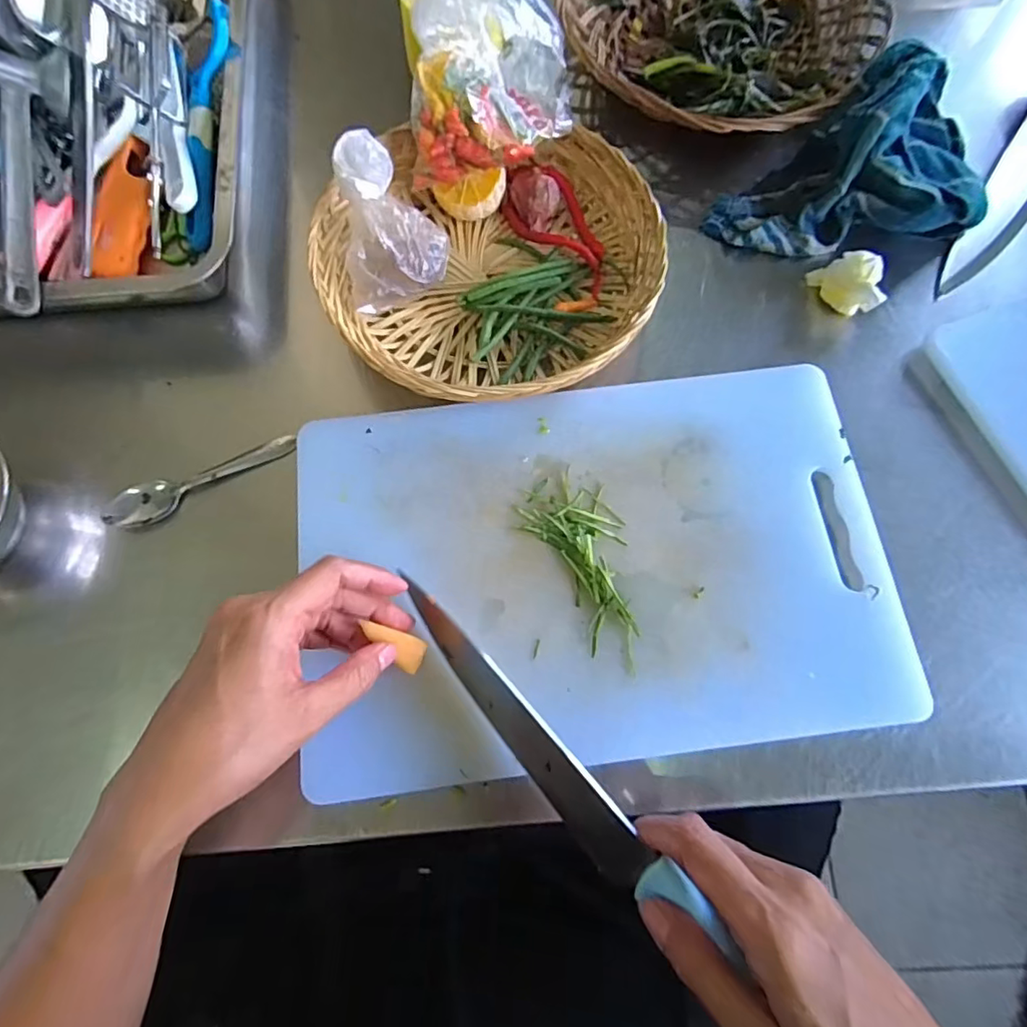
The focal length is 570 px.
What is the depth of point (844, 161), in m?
0.36
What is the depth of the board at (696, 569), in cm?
34.6
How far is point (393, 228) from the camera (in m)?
0.34
